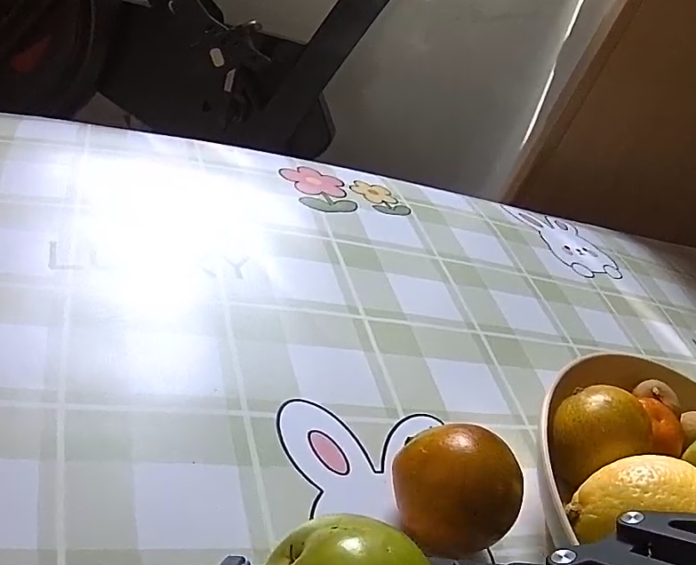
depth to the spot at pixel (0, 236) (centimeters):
25.7
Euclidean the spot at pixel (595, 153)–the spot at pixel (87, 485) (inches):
23.0
